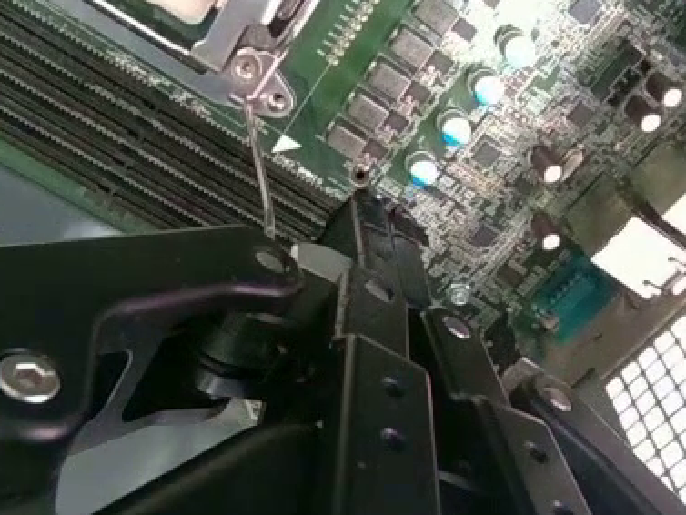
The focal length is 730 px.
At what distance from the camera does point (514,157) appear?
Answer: 211 millimetres
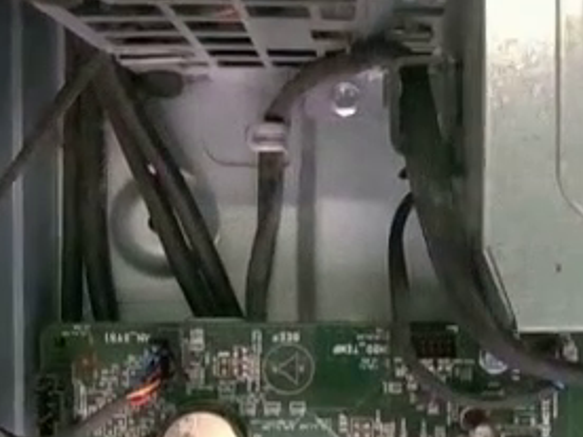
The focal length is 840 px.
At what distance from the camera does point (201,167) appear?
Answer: 223 millimetres
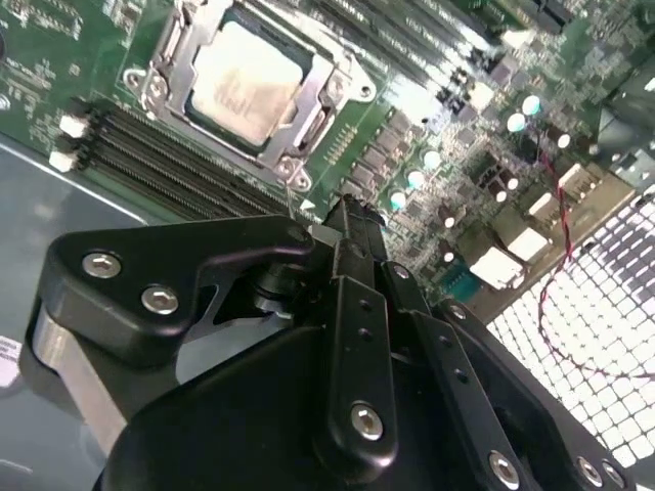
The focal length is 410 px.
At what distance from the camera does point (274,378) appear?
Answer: 71 millimetres
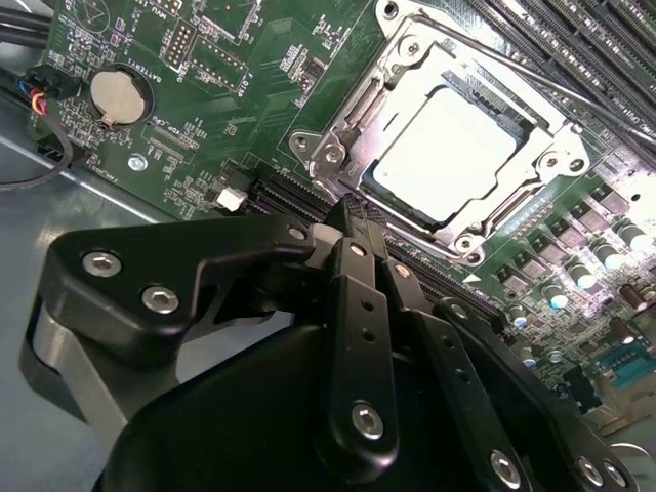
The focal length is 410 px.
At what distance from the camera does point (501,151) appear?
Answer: 150 millimetres
